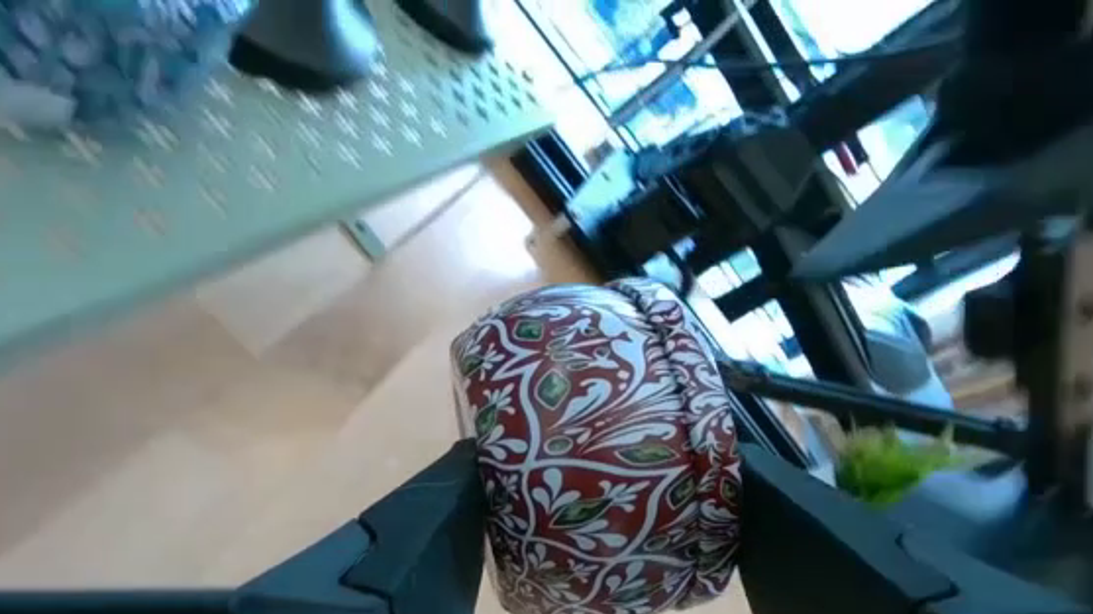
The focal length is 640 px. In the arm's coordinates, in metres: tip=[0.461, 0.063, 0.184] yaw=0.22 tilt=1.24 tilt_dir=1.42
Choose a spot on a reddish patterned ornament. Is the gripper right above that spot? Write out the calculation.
Reddish patterned ornament: at (595, 414)
Going straight down, the gripper lands at: (606, 470)
Gap right in the picture ~ -0.016 m
Gap up in the picture ~ -0.003 m
Picture right, in the arm's axes = (cos(yaw), sin(yaw)) = (cos(0.22), sin(0.22)) = (0.976, 0.218)
Picture up, in the arm's axes = (-sin(yaw), cos(yaw)) = (-0.218, 0.976)
Move = gap right * picture right + gap up * picture up = -0.016 * (0.976, 0.218) + (-0.003) * (-0.218, 0.976) = (-0.015, -0.006) m
New position = tip + move = (0.461, 0.063) + (-0.015, -0.006) = (0.446, 0.057) m
Distance to move = sqrt((-0.015)**2 + (-0.006)**2) = 0.016 m
Lined up (within 0.02 m)? 0.016 < 0.02, so yes
